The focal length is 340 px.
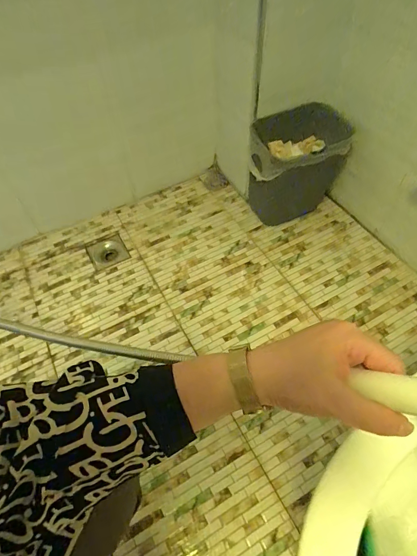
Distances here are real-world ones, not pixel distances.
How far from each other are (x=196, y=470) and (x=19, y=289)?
2.152ft

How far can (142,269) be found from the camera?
36.99 inches

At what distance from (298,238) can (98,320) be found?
584 mm

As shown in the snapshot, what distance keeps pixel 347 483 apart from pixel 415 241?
2.549 feet

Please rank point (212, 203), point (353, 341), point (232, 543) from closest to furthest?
1. point (353, 341)
2. point (232, 543)
3. point (212, 203)

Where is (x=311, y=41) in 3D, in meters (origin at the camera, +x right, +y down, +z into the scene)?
(0.228, -0.522, 0.753)

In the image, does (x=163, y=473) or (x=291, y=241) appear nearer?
(x=163, y=473)

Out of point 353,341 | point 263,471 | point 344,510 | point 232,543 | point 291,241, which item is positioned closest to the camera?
point 353,341

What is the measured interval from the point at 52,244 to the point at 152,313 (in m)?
0.406

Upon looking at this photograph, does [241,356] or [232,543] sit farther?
[232,543]

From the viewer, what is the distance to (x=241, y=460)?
662mm

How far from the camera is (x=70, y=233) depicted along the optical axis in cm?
104.1

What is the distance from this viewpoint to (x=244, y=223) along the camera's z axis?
101.6cm

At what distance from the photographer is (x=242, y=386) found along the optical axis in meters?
0.262

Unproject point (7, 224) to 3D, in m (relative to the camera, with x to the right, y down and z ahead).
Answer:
(-0.698, -0.186, 1.181)

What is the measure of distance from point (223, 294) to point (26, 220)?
790mm

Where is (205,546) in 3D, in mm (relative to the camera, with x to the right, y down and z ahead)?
(-5, 467, 591)

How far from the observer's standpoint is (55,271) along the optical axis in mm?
949

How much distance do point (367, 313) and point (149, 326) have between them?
0.531 m

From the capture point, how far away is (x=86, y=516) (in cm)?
30.9

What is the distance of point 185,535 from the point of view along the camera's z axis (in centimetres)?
60.2

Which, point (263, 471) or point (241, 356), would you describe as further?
point (263, 471)

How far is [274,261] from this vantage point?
0.928m
